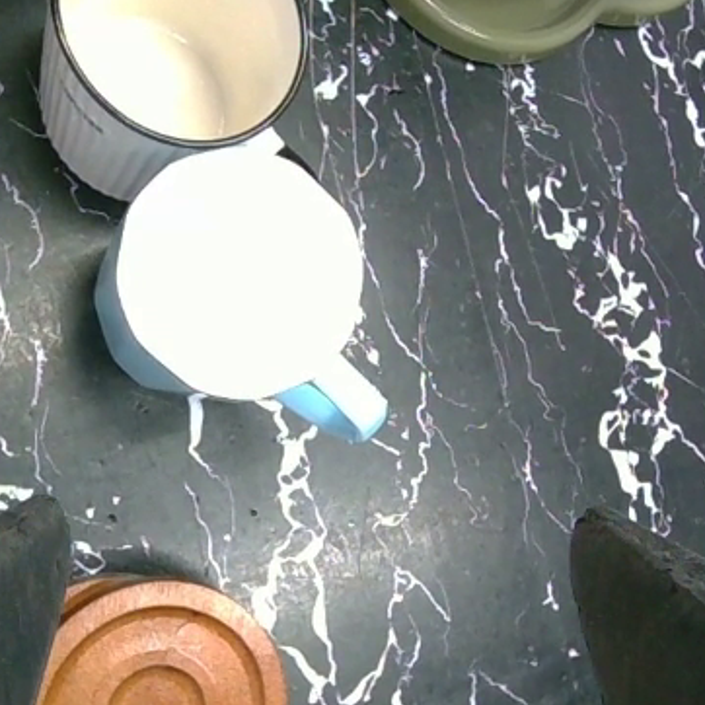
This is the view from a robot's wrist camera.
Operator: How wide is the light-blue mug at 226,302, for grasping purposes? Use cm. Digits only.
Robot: 8.3
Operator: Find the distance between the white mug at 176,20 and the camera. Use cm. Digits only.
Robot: 29.7
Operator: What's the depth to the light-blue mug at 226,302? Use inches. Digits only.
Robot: 10.7
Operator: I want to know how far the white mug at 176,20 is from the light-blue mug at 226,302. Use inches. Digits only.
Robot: 4.3
